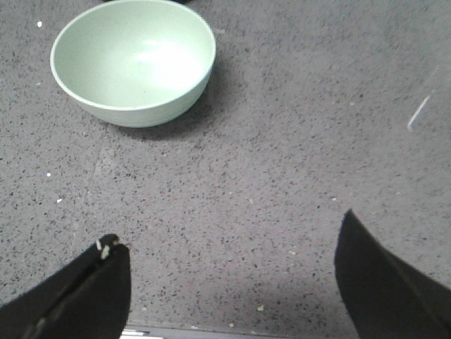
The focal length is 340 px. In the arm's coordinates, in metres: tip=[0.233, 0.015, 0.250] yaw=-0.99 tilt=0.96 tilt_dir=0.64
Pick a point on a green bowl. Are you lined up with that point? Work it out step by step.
Green bowl: pixel (132, 59)
Going straight down, the gripper lands at: (249, 323)
Offset right in the picture ≈ -0.100 m
Offset up in the picture ≈ 0.243 m
Picture right, in the arm's axes = (cos(yaw), sin(yaw)) = (cos(-0.99), sin(-0.99)) = (0.549, -0.836)
Picture up, in the arm's axes = (-sin(yaw), cos(yaw)) = (0.836, 0.549)
Move = offset right × picture right + offset up × picture up = -0.100 × (0.549, -0.836) + 0.243 × (0.836, 0.549) = (0.148, 0.217) m
Target = tip + move = (0.233, 0.015) + (0.148, 0.217) = (0.381, 0.232) m
Distance to move = √(0.148² + 0.217²) = 0.263 m
Lined up (within 0.02 m)? 0.263 ≥ 0.02, so no
